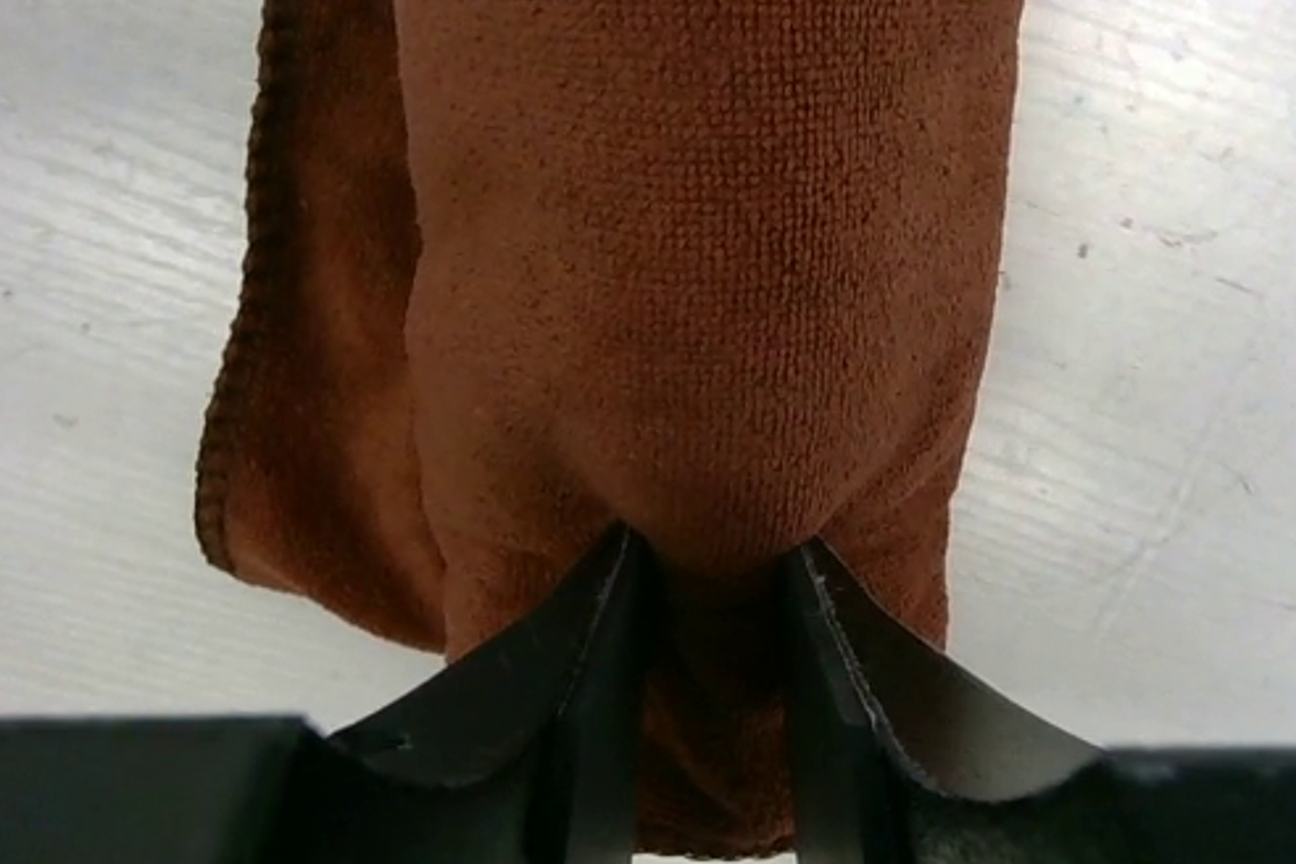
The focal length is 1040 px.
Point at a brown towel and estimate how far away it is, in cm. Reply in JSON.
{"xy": [638, 59], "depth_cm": 10.8}
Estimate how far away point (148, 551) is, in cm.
18.9
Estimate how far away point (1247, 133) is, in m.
0.164
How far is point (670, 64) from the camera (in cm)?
10.8
